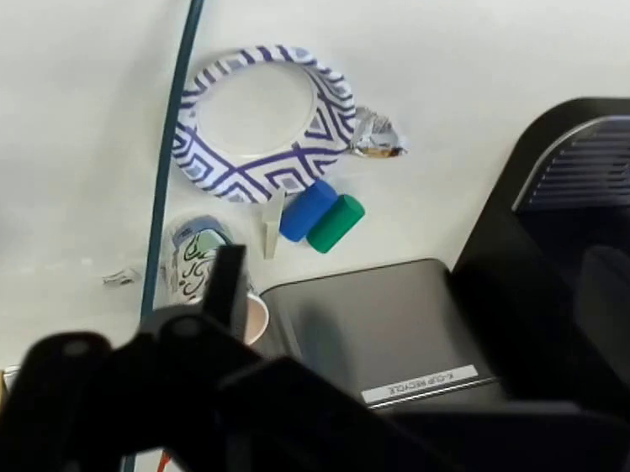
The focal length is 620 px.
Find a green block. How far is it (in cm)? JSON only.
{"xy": [344, 215], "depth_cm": 60.6}
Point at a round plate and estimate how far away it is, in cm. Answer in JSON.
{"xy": [243, 177], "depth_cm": 53.5}
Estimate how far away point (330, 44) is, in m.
0.493
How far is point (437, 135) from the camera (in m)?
0.594
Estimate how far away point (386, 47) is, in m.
0.509
